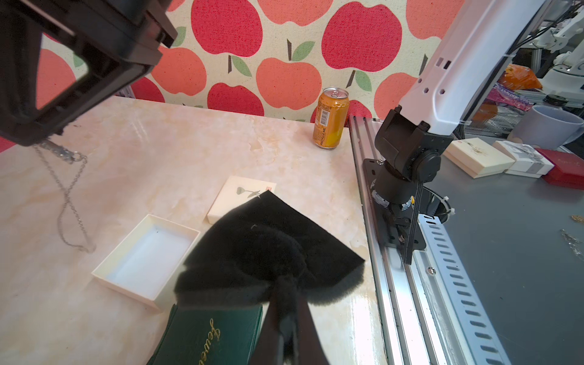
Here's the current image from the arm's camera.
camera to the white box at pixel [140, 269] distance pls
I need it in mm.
266 mm
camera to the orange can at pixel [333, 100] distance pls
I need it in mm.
409 mm
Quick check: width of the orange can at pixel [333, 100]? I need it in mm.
65 mm
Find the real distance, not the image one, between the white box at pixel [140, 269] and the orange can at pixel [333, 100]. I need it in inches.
16 in
